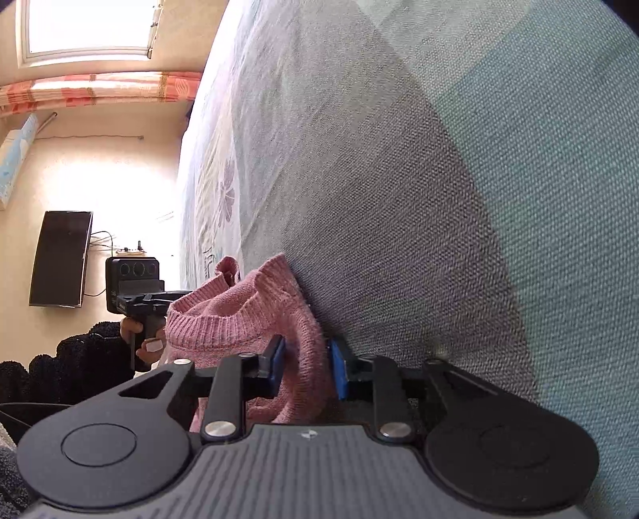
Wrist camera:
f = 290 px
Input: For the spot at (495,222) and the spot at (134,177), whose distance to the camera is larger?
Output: the spot at (134,177)
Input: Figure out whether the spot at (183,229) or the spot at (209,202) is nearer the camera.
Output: the spot at (209,202)
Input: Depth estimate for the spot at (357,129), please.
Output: 12 cm
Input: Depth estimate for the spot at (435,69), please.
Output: 8 cm
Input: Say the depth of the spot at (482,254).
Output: 7 cm
